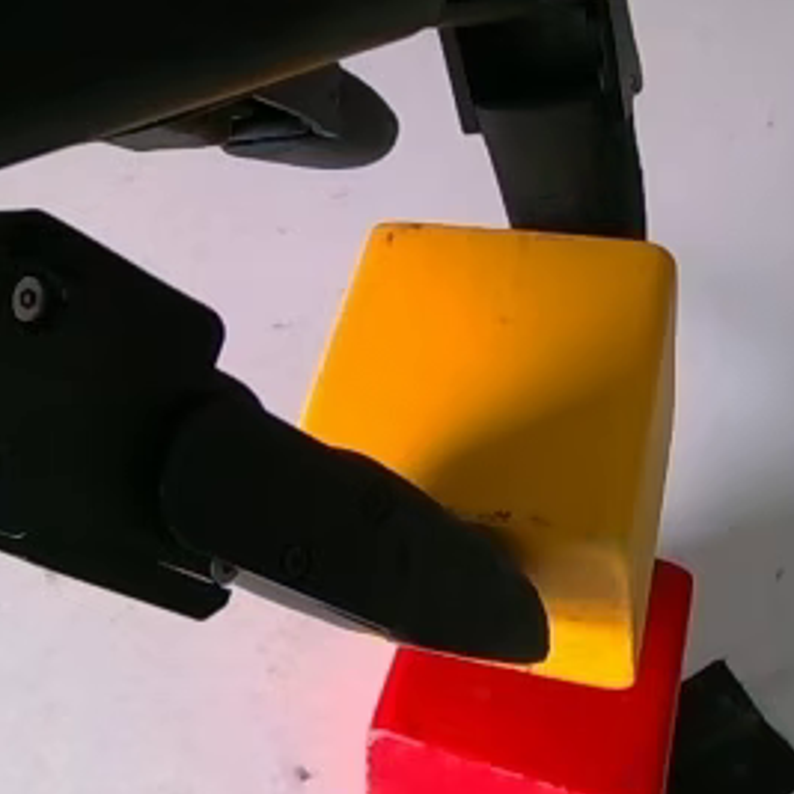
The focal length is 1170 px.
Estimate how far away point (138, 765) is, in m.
0.22
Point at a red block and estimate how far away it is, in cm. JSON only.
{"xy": [515, 786], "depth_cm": 17.7}
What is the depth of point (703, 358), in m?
0.30
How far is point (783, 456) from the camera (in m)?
0.28
